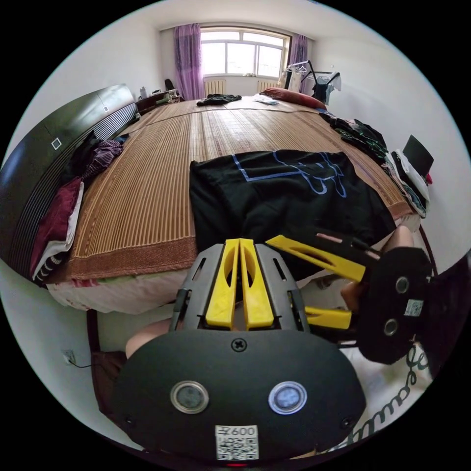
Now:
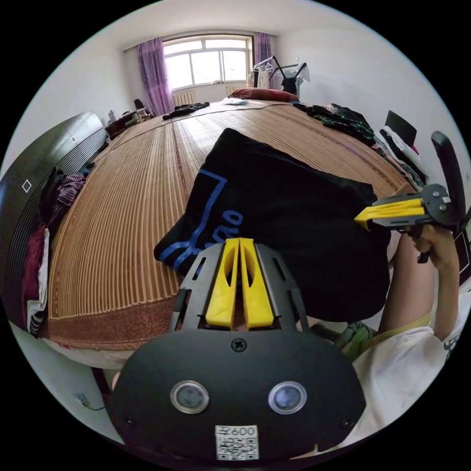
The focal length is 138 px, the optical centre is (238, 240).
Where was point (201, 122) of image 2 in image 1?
[236, 117]
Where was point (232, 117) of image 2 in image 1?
[263, 116]
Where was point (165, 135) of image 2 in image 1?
[203, 122]
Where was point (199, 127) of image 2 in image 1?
[234, 121]
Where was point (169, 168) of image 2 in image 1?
[210, 152]
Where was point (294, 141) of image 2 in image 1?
[311, 149]
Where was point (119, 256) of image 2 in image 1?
[171, 207]
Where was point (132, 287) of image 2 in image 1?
[183, 227]
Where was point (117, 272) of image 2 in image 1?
[169, 217]
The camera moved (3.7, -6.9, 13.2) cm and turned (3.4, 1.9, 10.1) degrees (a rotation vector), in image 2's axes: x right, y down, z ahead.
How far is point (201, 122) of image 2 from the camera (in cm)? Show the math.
In image 1: (236, 117)
Lens distortion: too large to triangulate
Depth by eye ≈ 65.7 cm
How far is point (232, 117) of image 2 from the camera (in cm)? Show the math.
In image 1: (263, 116)
Lens distortion: too large to triangulate
Depth by eye ≈ 70.3 cm
